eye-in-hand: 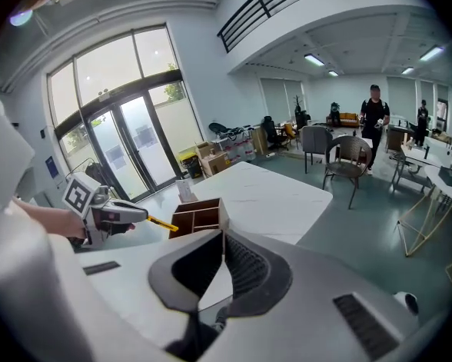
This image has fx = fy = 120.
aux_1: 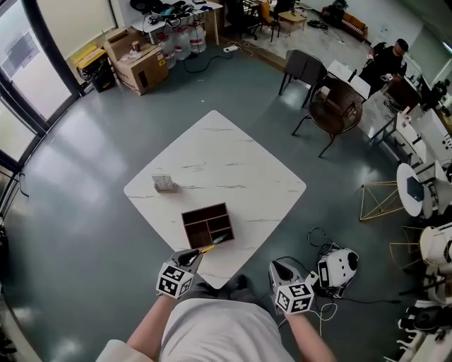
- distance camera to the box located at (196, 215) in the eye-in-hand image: 0.4 m
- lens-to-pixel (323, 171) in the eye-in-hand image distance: 1.7 m
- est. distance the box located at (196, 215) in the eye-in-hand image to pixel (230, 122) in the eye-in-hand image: 3.1 m
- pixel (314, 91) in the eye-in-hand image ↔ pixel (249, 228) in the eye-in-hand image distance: 5.8 m
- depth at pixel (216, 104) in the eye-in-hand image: 2.7 m
